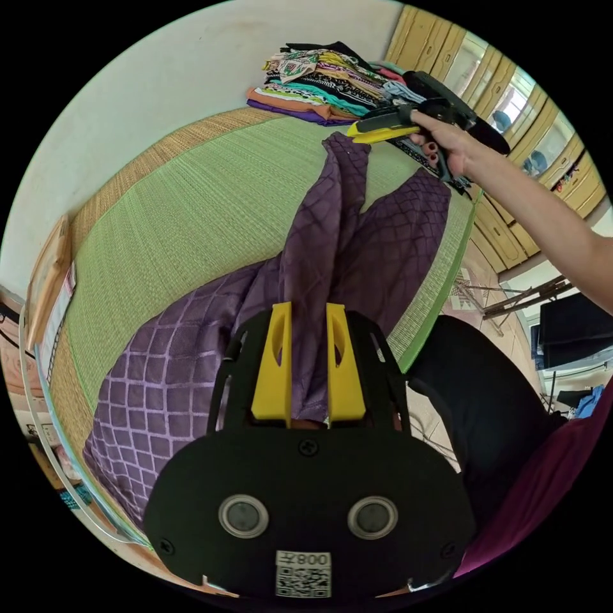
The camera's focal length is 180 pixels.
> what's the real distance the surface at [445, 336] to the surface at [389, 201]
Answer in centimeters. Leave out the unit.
35.4
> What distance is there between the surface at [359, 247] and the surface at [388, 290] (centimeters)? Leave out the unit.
10.3
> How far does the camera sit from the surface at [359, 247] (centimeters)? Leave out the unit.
33.8
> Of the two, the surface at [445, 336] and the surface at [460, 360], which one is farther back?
surface at [445, 336]
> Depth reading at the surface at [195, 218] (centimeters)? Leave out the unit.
34.4
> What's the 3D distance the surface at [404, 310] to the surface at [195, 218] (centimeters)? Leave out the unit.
50.8
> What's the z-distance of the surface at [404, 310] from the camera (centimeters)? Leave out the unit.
31.9
